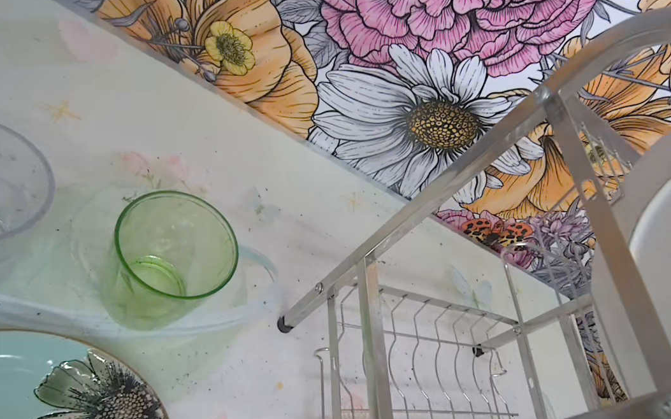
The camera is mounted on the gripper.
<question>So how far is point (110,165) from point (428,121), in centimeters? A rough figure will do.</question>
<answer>38 centimeters</answer>
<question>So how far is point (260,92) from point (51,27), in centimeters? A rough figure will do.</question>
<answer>21 centimeters</answer>
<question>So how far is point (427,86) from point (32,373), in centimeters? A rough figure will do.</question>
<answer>48 centimeters</answer>
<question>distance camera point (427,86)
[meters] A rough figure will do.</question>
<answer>0.57 meters</answer>
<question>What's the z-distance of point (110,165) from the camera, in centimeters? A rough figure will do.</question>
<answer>44 centimeters</answer>
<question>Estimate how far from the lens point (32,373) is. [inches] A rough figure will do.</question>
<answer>12 inches</answer>
